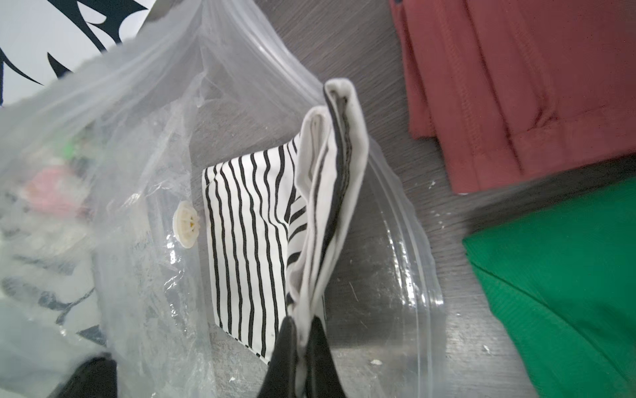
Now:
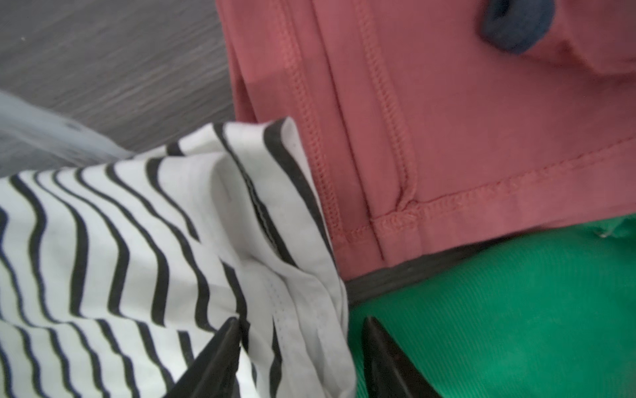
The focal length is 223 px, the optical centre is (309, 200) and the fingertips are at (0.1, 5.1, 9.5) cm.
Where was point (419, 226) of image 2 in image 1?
[560, 138]
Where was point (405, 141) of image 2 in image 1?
[544, 72]
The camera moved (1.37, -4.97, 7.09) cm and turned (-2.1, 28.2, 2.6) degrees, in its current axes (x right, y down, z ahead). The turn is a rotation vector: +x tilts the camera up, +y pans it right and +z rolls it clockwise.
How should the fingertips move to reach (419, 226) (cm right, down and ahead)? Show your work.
Same point in image 1: (560, 138)
Lens distortion: small
Corrected for the turn = (560, 138) rotated by (2.1, -28.2, -2.6) degrees = (390, 142)
Shift in y = 142 − 226 = -84 px
Pixels from centre = 142 − 200 = -58 px
Depth = (focal length × move down − pixels from centre × move ahead) ÷ shift = (223 × (-4.97) − (-58) × 7.09) ÷ (-84) = (-1108.31 − (-411.22)) ÷ (-84) = -697.09 ÷ (-84) = 8.3 cm
Right of the camera = (x − centre x) × depth ÷ focal length = (419 − 309) × 8.3 ÷ 223 = 4.1 cm
Down from the camera = (y − centre y) × depth ÷ focal length = (226 − 200) × 8.3 ÷ 223 = 1.0 cm
Offset = (right, down, depth) − fingertips = (4.1, 1.0, 8.3) − (0.1, 5.1, 9.5) = (4.0, -4.1, -1.2) cm
Between the fingers? no
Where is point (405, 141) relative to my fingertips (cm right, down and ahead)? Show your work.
Same point in image 1: (544, 72)
Lens distortion: small, but non-square pixels can throw off triangulation
Depth ≈ 8.5 cm
Right of the camera ≈ 3.7 cm
Down from the camera ≈ -2.1 cm
Offset = (right, down, depth) − fingertips = (3.7, -2.1, 8.5) − (0.1, 5.1, 9.5) = (3.6, -7.2, -1.0) cm
Between the fingers? no
